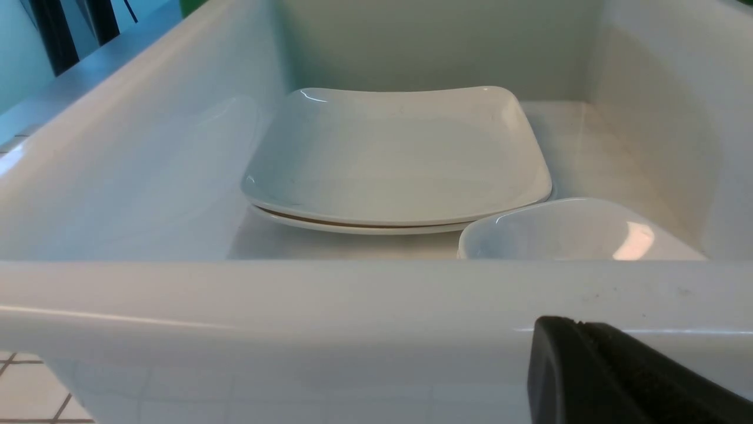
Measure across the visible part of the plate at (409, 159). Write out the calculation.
Real span ≈ 24.0 cm
Edges: (252, 158), (542, 155)
Span in pixels = sqrt((542 - 252)^2 + (158 - 155)^2) = 290 px
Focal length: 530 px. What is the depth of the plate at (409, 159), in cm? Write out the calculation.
Distance from the camera = focal length * real span / span in pixels = 530 * 24.0 / 290 = 43.9 cm
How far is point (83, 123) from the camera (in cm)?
24.3
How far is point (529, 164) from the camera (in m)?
0.440
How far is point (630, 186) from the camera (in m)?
0.441
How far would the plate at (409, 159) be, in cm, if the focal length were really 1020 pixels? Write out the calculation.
Distance from the camera = focal length * real span / span in pixels = 1020 * 24.0 / 290 = 84.4 cm
